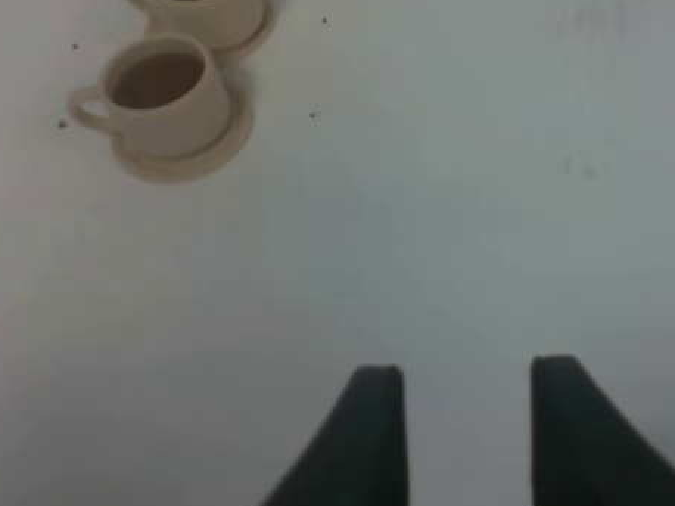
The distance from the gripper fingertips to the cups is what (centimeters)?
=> 37.5
